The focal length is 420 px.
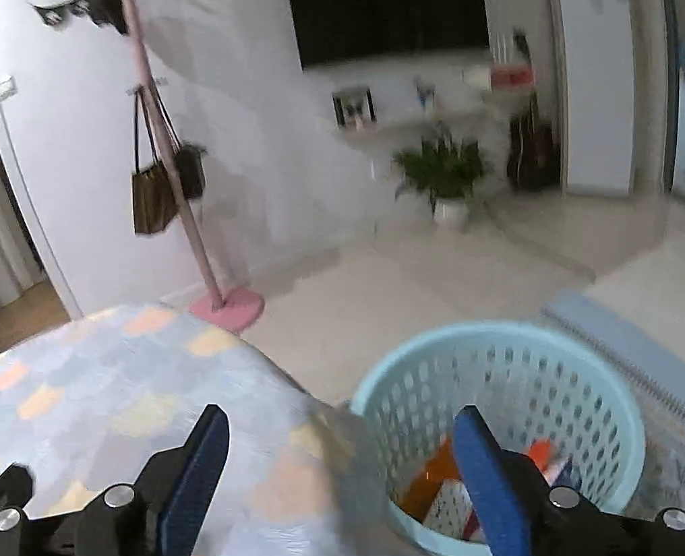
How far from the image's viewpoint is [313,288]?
1819 millimetres

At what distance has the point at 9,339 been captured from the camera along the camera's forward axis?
2.007 metres

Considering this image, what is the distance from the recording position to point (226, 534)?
18.9 cm

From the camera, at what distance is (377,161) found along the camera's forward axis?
2003 millimetres

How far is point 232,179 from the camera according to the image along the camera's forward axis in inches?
69.22

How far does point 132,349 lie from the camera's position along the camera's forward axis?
0.348 m

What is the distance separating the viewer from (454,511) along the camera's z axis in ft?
1.158

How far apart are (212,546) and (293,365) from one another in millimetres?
1246

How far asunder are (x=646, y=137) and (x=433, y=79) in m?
1.575

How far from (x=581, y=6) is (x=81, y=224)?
9.166 feet

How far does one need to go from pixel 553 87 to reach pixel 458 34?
0.875 metres

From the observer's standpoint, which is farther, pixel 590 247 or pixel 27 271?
pixel 27 271

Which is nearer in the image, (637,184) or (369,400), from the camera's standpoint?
(369,400)

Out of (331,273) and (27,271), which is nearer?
(331,273)

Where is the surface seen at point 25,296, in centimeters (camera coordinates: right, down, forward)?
(-245.0, 8.1, 252.4)

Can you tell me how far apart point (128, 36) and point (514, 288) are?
5.814 feet

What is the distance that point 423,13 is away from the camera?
169.8cm

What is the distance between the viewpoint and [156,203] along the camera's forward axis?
1.356m

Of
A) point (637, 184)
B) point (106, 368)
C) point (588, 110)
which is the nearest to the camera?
point (106, 368)

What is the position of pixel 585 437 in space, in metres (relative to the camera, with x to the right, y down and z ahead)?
(0.257, 0.162, 0.360)

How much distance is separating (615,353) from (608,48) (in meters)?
2.098

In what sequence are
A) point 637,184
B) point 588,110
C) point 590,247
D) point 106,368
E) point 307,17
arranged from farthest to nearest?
point 637,184, point 588,110, point 590,247, point 307,17, point 106,368

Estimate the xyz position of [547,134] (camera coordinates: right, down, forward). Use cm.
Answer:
(126.6, -92.0, 226.6)
